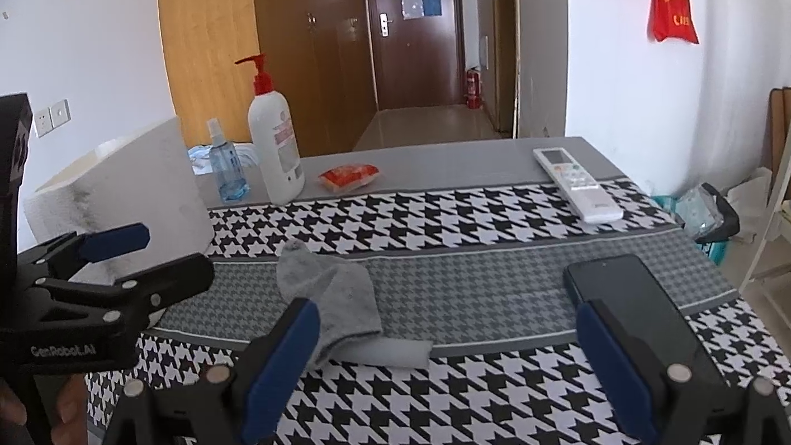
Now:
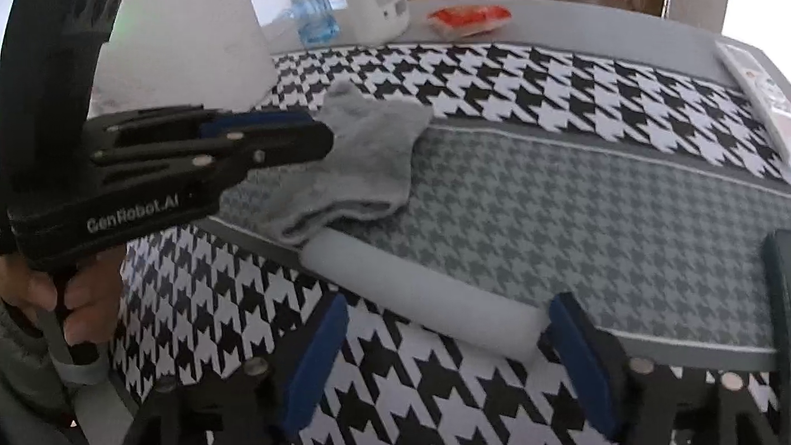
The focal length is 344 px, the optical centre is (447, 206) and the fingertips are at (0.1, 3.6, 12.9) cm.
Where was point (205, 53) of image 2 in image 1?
[167, 212]
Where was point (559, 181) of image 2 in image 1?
[423, 278]
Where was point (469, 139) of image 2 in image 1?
[365, 264]
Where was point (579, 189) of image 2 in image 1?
[436, 279]
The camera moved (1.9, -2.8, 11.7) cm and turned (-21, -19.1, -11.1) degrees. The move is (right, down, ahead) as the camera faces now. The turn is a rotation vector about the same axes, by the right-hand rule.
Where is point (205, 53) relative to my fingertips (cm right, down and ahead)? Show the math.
In image 1: (167, 212)
Lens distortion: too large to triangulate
Depth: about 20.4 cm
Right of the camera: about -19.4 cm
Down from the camera: about -12.3 cm
Offset = (right, down, depth) - fingertips = (-19.4, -12.3, 20.4) - (0.1, 3.6, 12.9) = (-19.5, -15.9, 7.5) cm
Between the fingers? no
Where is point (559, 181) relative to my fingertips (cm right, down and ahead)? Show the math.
In image 1: (423, 278)
Lens distortion: too large to triangulate
Depth: about 16.6 cm
Right of the camera: about 5.6 cm
Down from the camera: about -1.3 cm
Offset = (right, down, depth) - fingertips = (5.6, -1.3, 16.6) - (0.1, 3.6, 12.9) = (5.5, -4.9, 3.7) cm
Between the fingers? no
